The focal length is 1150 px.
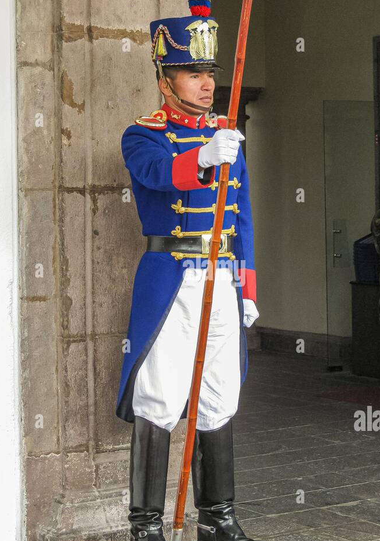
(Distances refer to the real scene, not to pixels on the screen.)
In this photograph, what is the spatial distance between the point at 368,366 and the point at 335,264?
98 cm

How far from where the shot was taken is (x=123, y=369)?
12.0 feet

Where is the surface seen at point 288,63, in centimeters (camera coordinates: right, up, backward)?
(93, 195, -1080)

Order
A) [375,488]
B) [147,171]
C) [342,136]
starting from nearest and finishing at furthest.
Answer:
1. [147,171]
2. [375,488]
3. [342,136]

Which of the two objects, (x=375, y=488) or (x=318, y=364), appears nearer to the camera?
(x=375, y=488)

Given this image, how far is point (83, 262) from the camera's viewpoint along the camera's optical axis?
154 inches

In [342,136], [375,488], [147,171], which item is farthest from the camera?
[342,136]

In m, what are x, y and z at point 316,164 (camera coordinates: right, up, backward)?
(1.16, 0.98, -10.54)

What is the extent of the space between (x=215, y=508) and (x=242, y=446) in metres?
3.11

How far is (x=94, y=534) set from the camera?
3.85 metres

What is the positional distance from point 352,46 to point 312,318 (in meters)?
2.50

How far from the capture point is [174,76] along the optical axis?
3.60 m

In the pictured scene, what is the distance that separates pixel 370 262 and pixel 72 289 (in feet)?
19.0

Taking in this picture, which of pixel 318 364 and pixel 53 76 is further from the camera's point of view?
pixel 318 364

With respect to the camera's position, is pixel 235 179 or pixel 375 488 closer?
pixel 235 179

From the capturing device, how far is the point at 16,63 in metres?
3.83

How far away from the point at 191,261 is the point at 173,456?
0.85 meters

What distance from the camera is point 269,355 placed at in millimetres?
10798

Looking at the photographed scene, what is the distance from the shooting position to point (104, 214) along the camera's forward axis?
3.96 metres

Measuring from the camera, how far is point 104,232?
156 inches

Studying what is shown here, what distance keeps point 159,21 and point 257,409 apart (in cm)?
477

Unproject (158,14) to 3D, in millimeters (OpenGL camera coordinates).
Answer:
(-111, 896, -4034)

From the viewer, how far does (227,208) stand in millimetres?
3608
